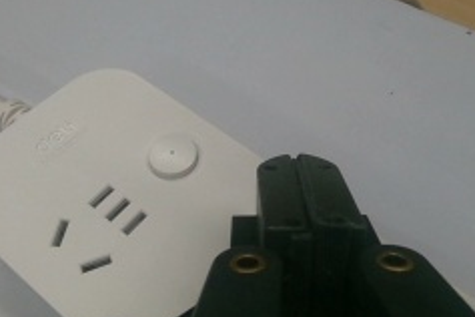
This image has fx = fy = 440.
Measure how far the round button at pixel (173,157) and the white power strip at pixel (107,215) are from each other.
My estimate is 25 millimetres.
